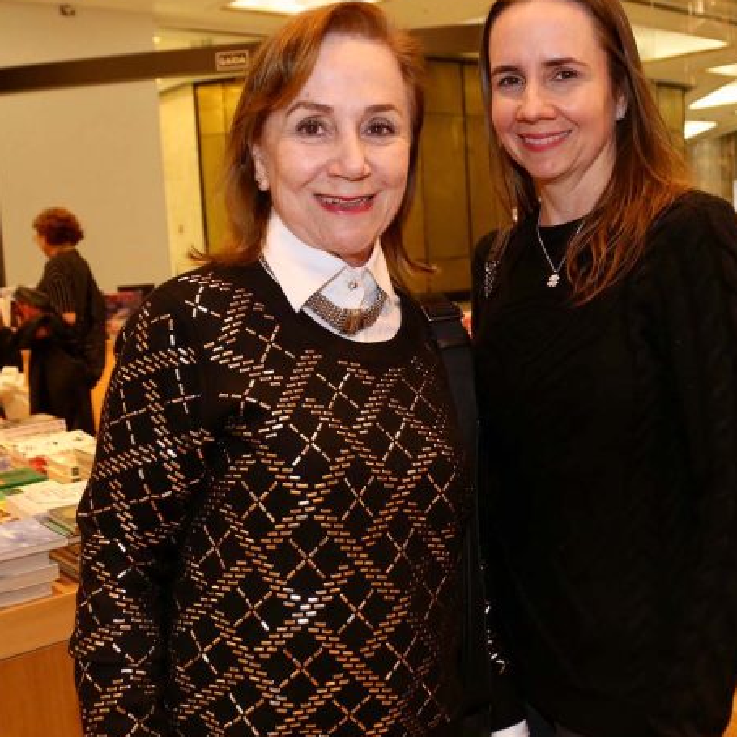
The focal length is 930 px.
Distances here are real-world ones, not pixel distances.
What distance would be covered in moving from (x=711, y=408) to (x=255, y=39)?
30.2ft

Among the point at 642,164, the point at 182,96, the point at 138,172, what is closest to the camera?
the point at 642,164

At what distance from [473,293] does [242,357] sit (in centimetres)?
63

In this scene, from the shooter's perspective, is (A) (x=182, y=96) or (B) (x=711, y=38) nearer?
(B) (x=711, y=38)

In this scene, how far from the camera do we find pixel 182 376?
3.50ft

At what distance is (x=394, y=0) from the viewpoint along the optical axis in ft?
32.3

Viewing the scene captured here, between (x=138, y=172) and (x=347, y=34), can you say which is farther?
(x=138, y=172)

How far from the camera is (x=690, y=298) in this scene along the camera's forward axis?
3.82 ft

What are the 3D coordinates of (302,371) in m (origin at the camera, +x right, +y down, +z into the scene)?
(-0.08, 0.00, 1.10)

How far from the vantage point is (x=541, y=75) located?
4.29 feet

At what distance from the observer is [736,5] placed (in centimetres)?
622

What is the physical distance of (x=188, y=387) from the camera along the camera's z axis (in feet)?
3.50

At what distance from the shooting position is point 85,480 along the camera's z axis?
94.3 inches

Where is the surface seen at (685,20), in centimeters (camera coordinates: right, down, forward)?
(218, -240, 644)

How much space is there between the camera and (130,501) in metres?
1.07

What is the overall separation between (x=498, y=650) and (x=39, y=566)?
2.84 ft

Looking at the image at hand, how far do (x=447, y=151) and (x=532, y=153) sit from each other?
448 inches

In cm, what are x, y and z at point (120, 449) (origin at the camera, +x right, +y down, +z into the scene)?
(-29, 9, 108)

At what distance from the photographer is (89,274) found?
586cm

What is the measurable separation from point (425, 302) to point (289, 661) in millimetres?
541

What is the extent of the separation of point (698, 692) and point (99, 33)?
32.4 feet

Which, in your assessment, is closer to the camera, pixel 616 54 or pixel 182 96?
pixel 616 54

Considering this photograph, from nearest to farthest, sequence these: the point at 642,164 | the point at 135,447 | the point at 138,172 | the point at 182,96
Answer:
the point at 135,447 → the point at 642,164 → the point at 138,172 → the point at 182,96
